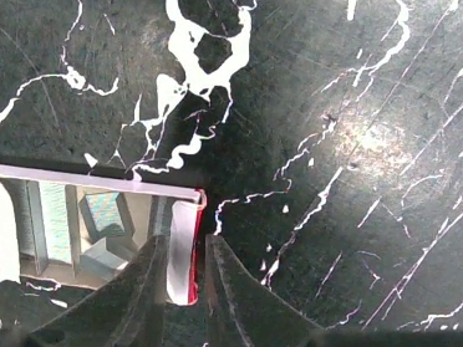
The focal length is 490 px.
the tray near (x=9, y=229) lateral offset from jaws: left 5.6 cm
tool tip to the staples near (x=56, y=226) along axis: 1.0 cm
the tray near (x=9, y=229) distance from viewpoint: 15.4 cm
left or right the staples near (x=56, y=226): left
